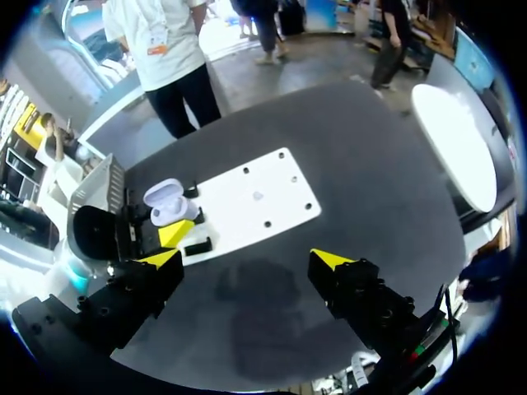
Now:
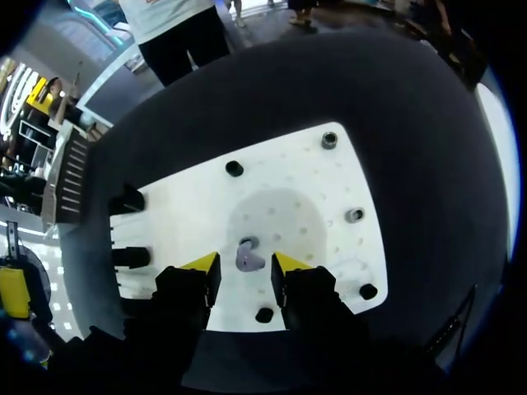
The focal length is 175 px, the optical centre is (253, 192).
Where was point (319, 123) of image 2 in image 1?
[277, 148]
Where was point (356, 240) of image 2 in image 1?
[297, 188]
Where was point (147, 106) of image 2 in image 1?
[182, 143]
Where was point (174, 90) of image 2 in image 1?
[200, 134]
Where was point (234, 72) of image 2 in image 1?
[236, 126]
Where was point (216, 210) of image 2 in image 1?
[240, 186]
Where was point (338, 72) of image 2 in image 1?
[287, 123]
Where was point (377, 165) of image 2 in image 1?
[303, 161]
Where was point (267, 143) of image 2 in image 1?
[257, 159]
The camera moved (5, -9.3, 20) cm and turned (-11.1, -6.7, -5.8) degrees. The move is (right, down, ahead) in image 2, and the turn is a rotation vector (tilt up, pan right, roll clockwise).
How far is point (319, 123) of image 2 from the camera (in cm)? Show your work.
Match in image 1: (277, 148)
Lens distortion: too large to triangulate
Estimated depth ≈ 13.9 cm
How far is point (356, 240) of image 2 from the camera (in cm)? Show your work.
Match in image 1: (297, 188)
Lens distortion: too large to triangulate
Estimated depth ≈ 10.5 cm
